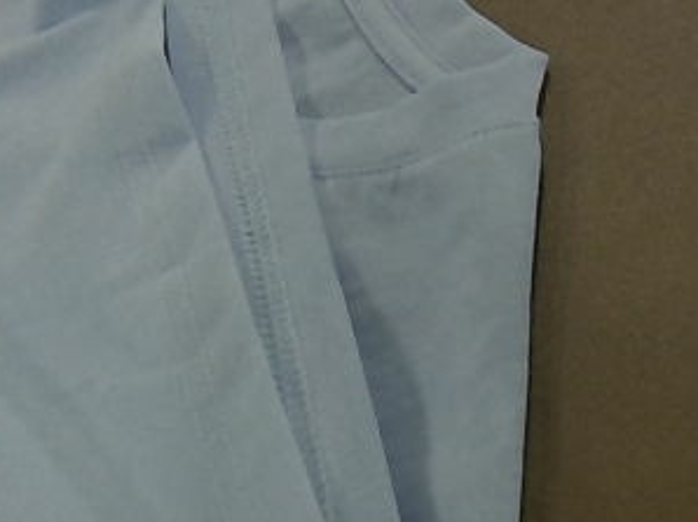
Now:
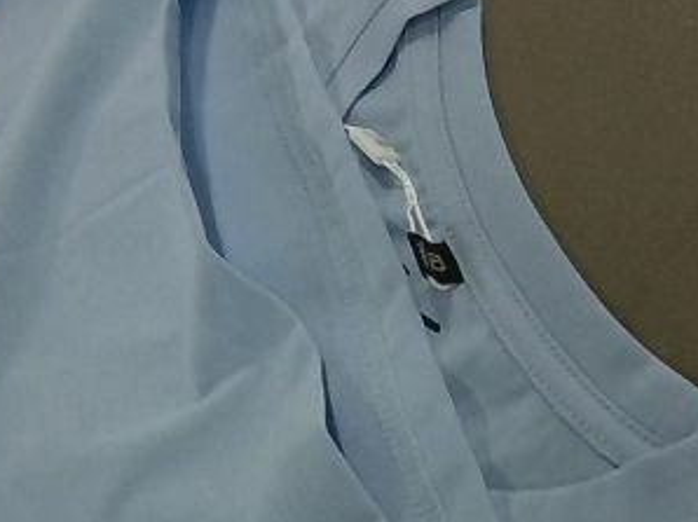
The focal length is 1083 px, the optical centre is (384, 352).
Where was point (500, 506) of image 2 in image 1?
[306, 130]
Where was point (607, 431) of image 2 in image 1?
[417, 68]
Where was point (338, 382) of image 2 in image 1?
[175, 22]
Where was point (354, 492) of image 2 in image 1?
[170, 110]
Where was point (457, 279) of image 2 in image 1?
out of view
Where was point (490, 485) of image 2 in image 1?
[301, 113]
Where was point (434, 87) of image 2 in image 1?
out of view
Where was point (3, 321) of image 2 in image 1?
out of view
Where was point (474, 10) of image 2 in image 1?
out of view
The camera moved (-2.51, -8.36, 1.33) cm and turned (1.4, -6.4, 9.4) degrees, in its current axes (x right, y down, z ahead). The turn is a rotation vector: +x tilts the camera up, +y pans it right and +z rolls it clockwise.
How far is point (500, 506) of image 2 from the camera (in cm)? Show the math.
Same point in image 1: (306, 130)
Lens distortion: small
With the camera's turn undone = (306, 130) rotated by (-1.4, 6.4, -9.4) degrees = (394, 164)
Disparity in y = 164 − 506 = -342 px
Pixels from centre = 164 − 352 = -188 px
Depth = (focal length × move down − pixels from centre × move ahead) ÷ disparity = (1083 × (-8.36) − (-188) × 1.33) ÷ (-342) = (-9053.88 − (-250.04)) ÷ (-342) = -8803.84 ÷ (-342) = 25.7 cm
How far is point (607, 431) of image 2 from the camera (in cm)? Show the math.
Same point in image 1: (417, 68)
Lens distortion: small
With the camera's turn undone = (417, 68) rotated by (-1.4, 6.4, -9.4) degrees = (493, 83)
Disparity in y = 83 − 431 = -348 px
Pixels from centre = 83 − 352 = -269 px
Depth = (focal length × move down − pixels from centre × move ahead) ÷ disparity = (1083 × (-8.36) − (-269) × 1.33) ÷ (-348) = (-9053.88 − (-357.77)) ÷ (-348) = -8696.11 ÷ (-348) = 25.0 cm
